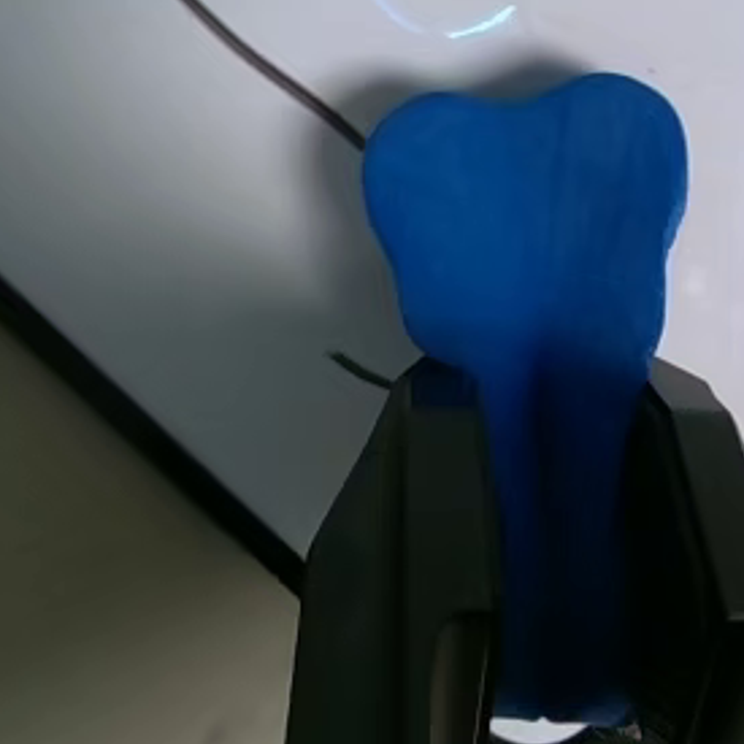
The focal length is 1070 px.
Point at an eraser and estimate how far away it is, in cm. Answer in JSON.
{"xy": [526, 244], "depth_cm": 12.2}
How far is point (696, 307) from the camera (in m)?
0.143
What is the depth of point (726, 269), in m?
0.141
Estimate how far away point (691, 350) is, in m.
0.145
